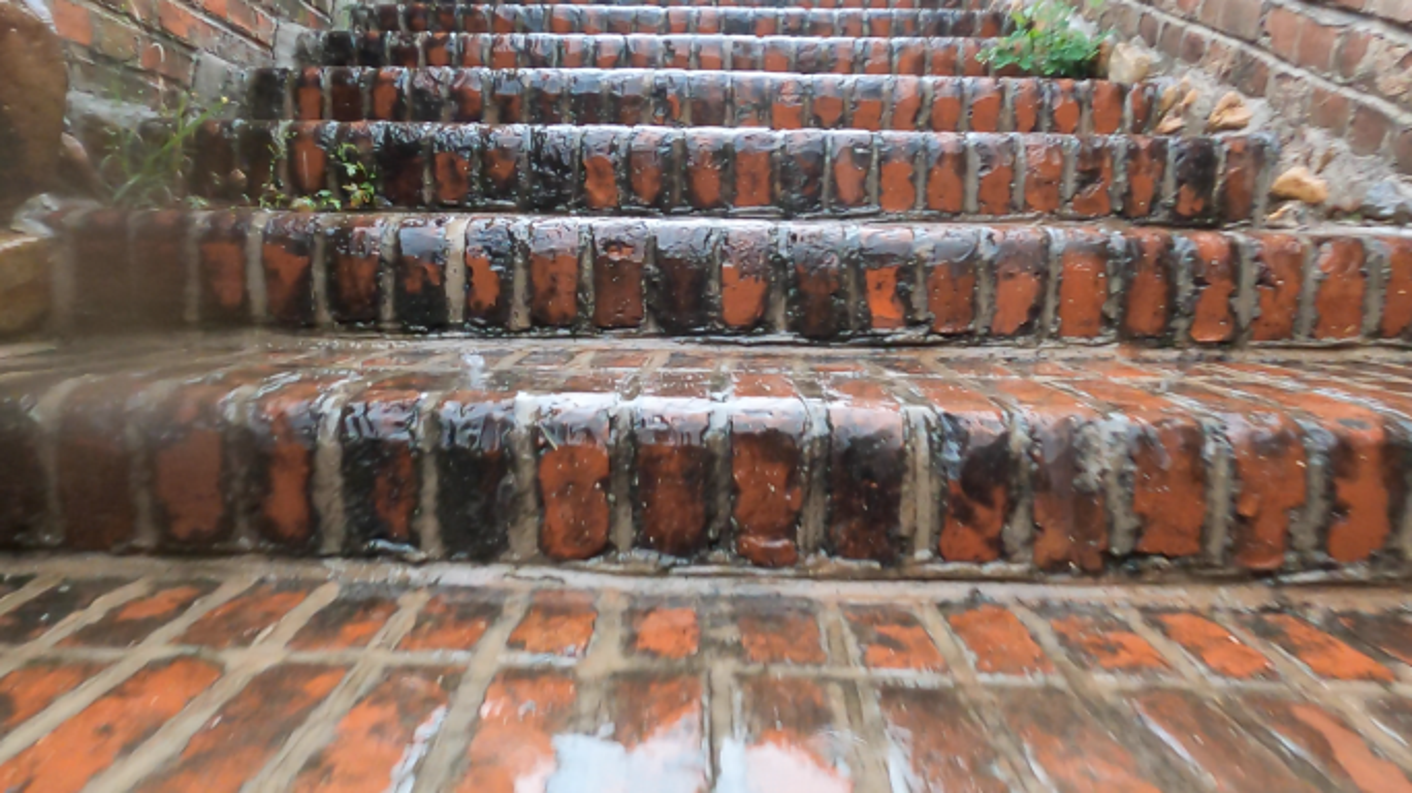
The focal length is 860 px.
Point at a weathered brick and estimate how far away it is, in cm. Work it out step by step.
Pixel: (1062, 478)
Edge pixels: (1043, 387), (1080, 568)
Size in the image = sqrt((1080 - 1043)^2 + (568 - 387)^2) = 185 px
True size: about 13.0 cm
Depth = focal length * true size / size in the image = 860 * 13.0 / 185 = 60.4 cm
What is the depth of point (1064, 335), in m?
0.79
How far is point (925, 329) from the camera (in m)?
0.79
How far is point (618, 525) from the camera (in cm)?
60.6
